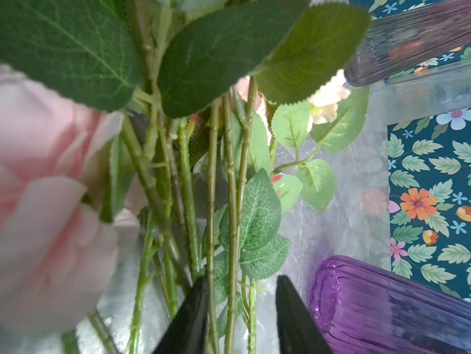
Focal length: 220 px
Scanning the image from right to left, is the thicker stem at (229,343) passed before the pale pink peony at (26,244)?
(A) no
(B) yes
(B) yes
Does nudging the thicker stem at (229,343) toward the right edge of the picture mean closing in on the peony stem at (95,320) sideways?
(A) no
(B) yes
(A) no
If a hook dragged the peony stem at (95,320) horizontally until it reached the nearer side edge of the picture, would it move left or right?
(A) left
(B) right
(A) left
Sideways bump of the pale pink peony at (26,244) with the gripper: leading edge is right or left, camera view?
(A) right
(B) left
(B) left
